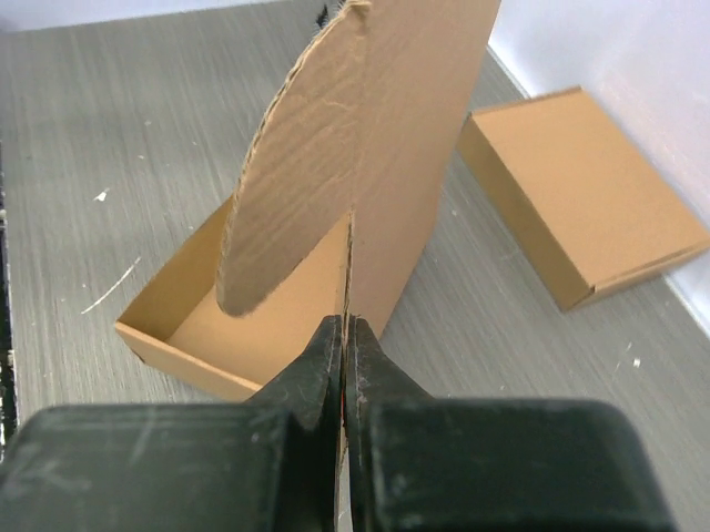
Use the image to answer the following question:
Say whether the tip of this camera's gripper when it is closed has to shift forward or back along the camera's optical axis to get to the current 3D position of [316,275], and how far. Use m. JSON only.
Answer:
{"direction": "forward", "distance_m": 0.320}

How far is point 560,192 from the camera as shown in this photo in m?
0.495

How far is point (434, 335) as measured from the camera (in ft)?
1.513

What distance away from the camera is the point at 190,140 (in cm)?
54.8

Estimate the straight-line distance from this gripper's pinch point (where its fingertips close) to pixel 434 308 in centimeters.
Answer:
34.1

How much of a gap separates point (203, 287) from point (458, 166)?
358 millimetres

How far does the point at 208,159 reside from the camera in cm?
53.7

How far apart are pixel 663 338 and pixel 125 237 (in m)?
0.613

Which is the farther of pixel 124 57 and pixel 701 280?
pixel 124 57

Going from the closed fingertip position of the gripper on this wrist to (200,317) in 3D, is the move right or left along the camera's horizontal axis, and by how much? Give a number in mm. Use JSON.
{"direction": "left", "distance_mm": 147}

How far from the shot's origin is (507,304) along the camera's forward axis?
1.603 feet

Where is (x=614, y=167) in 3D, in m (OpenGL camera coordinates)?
(0.321, 0.125, -0.523)

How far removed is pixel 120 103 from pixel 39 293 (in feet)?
0.900

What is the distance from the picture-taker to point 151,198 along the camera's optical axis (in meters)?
0.500

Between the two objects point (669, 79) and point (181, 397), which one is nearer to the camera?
point (181, 397)

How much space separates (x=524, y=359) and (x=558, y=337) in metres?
0.052

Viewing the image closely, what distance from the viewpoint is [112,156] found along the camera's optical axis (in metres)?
0.522

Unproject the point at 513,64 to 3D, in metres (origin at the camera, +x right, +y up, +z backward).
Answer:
(0.260, 0.327, -0.685)

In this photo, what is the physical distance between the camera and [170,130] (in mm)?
551

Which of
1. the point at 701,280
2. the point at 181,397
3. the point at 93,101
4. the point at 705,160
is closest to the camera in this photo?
the point at 181,397

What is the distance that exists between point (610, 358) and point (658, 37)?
368mm

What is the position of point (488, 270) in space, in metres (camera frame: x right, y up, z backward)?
(0.162, 0.000, -0.507)

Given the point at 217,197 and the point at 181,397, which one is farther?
the point at 217,197

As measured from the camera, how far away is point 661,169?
0.526m

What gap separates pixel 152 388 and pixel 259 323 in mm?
115

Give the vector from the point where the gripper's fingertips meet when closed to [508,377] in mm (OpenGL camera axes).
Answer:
(167, -92, -299)

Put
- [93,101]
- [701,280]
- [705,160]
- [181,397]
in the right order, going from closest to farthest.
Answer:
[181,397], [705,160], [701,280], [93,101]
